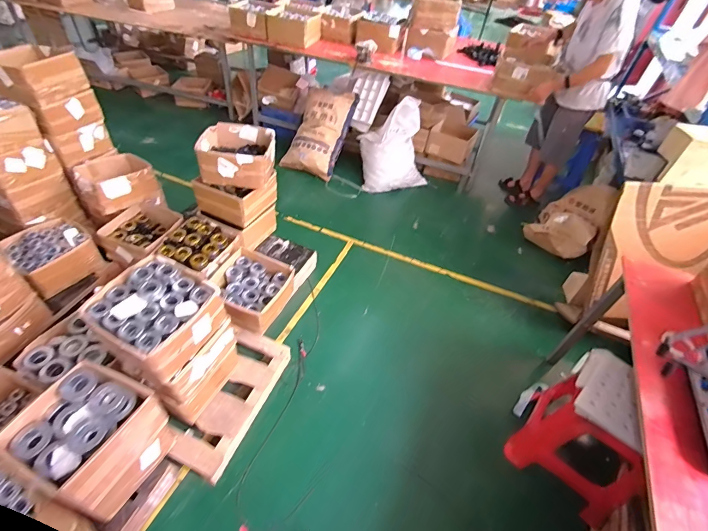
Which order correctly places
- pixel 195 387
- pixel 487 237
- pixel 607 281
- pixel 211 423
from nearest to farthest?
pixel 195 387 < pixel 211 423 < pixel 607 281 < pixel 487 237

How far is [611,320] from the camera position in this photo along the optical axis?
150.9 cm

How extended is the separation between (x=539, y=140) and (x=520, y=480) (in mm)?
2107

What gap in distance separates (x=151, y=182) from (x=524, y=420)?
2180 millimetres

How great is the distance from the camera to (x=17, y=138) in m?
1.640

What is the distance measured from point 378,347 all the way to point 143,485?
1.108 metres

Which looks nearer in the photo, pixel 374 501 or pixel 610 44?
pixel 374 501

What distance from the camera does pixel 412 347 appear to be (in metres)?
1.824

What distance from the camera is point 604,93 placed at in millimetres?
2179

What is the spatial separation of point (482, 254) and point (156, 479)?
2.055 meters

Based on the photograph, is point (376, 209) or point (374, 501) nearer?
point (374, 501)

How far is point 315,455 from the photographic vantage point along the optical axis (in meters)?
1.413

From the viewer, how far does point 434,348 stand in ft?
5.984

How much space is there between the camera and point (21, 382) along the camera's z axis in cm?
130.0

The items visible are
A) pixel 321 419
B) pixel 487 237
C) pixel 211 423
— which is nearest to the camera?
pixel 211 423

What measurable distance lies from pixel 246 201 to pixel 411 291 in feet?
3.396

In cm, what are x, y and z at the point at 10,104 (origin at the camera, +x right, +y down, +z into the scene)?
(-168.2, -79.0, 170.8)

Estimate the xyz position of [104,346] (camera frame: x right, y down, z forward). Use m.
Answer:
(-0.978, 0.317, 1.353)

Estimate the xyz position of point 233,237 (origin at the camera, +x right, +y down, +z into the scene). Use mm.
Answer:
(-611, -139, 1802)

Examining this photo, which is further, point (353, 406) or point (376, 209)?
point (376, 209)

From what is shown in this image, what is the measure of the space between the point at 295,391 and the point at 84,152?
176.9 cm

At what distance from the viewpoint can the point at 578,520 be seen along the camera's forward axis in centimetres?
130.5

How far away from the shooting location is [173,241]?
1.739 metres
